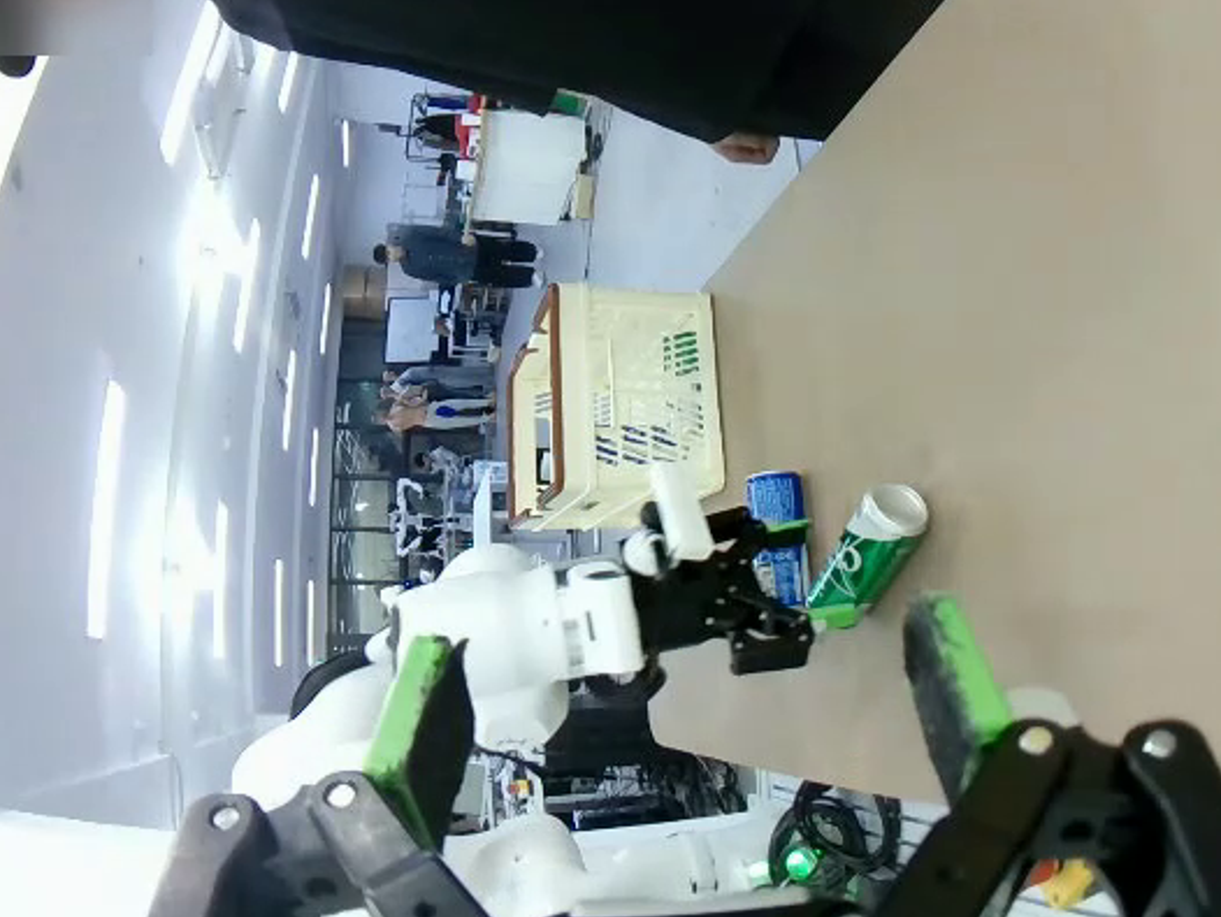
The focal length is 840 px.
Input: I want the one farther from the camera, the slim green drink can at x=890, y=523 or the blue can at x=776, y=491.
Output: The blue can.
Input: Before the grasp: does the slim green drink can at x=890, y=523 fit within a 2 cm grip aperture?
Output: No.
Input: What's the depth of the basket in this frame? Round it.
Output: 96 cm.
